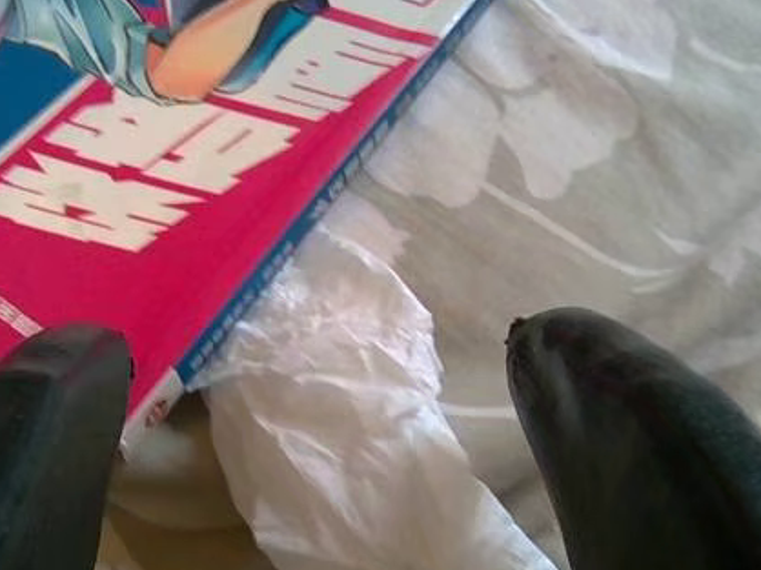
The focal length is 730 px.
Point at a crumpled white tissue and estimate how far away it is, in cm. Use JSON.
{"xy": [355, 468], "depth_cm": 12.2}
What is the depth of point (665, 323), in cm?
15.8
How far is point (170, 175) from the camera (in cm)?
13.7
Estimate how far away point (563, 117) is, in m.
0.17
